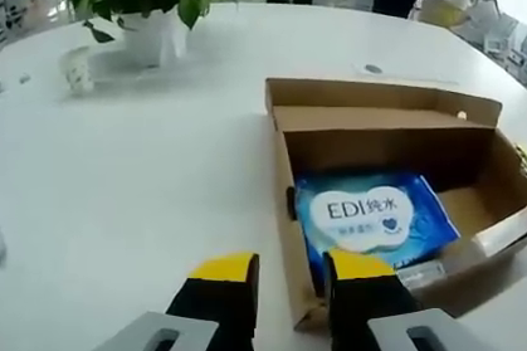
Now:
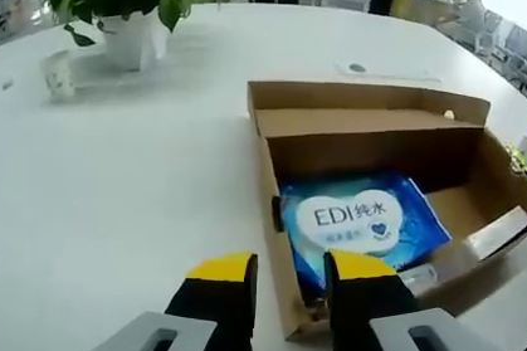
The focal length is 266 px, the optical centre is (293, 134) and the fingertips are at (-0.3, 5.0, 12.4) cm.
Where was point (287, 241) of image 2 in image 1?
[300, 231]
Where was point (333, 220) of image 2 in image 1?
[346, 214]
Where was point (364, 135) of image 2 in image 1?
[378, 132]
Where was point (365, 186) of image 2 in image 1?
[377, 182]
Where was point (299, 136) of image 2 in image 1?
[316, 131]
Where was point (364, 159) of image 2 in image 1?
[377, 155]
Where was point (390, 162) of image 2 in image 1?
[402, 160]
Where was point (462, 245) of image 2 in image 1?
[470, 243]
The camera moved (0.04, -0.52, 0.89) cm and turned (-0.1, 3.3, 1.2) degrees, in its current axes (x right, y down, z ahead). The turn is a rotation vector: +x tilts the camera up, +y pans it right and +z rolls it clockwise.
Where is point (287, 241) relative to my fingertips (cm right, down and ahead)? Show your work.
Match in image 1: (300, 231)
Lens distortion: too large to triangulate
Depth by eye ~ 15.6 cm
Right of the camera ~ -0.4 cm
Down from the camera ~ 6.6 cm
Offset = (right, down, depth) - fingertips = (-0.4, 6.6, 15.6) - (-0.3, 5.0, 12.4) = (-0.1, 1.6, 3.2) cm
Between the fingers? no
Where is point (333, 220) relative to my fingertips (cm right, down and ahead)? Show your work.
Match in image 1: (346, 214)
Lens distortion: small
With the camera's turn undone = (346, 214) rotated by (0.1, -3.3, -1.2) degrees = (332, 212)
Shift in y = 212 - 220 = -8 px, too small to triangulate
Depth by eye ~ 23.5 cm
Right of the camera ~ 3.8 cm
Down from the camera ~ 8.0 cm
Offset = (right, down, depth) - fingertips = (3.8, 8.0, 23.5) - (-0.3, 5.0, 12.4) = (4.1, 3.0, 11.1) cm
Between the fingers? no
